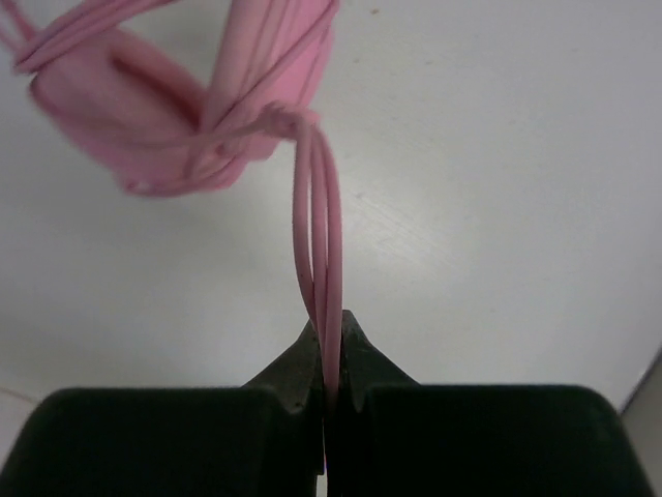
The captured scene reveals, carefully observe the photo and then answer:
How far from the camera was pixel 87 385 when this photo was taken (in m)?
0.401

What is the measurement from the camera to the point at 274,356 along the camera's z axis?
0.433 m

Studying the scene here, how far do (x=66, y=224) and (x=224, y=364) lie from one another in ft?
0.661

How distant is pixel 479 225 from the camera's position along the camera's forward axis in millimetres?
447

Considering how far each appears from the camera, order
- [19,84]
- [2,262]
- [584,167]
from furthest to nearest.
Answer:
[584,167], [2,262], [19,84]

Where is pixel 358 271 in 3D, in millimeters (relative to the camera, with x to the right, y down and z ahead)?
(24, 22, 432)

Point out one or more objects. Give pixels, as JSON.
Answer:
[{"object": "cable", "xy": [319, 217]}]

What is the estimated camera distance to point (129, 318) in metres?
0.396

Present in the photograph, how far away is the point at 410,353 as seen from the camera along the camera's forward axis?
1.525 feet

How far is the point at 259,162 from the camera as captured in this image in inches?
15.33

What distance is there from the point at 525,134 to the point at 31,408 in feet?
1.881

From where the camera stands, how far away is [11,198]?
35.4cm

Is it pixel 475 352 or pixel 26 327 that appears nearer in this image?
pixel 26 327

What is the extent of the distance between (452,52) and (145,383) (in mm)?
455

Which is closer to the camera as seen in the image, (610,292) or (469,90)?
(469,90)

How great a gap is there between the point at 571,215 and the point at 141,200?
463 millimetres

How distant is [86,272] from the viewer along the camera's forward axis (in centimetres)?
37.9

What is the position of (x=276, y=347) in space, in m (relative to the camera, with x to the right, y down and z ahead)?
(-0.063, 0.102, 0.432)
